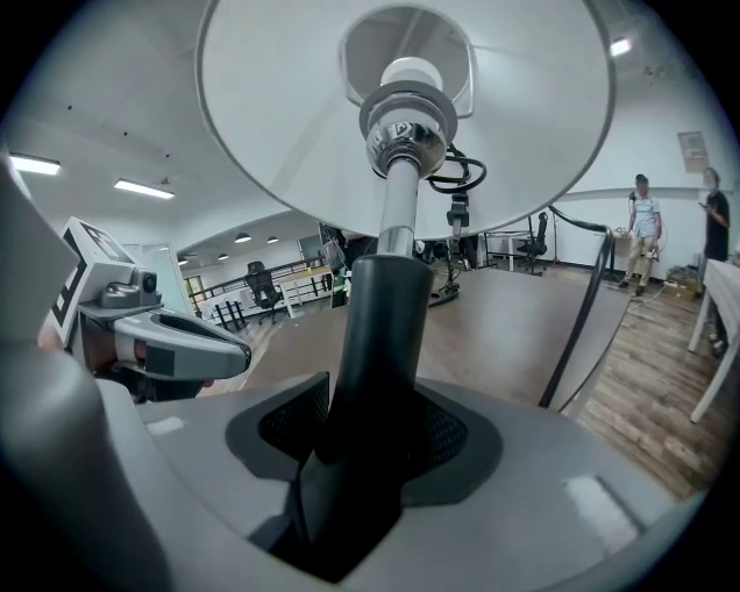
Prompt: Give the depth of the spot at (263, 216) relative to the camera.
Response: roughly 322 cm

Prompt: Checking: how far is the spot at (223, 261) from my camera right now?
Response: roughly 373 cm

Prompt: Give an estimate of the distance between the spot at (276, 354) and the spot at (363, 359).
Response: roughly 55 cm

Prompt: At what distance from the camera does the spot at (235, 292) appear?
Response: roughly 295 cm

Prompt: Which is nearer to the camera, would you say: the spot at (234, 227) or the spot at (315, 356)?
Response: the spot at (315, 356)

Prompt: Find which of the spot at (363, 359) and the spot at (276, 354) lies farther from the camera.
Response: the spot at (276, 354)

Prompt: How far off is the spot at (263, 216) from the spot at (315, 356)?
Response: roughly 395 cm

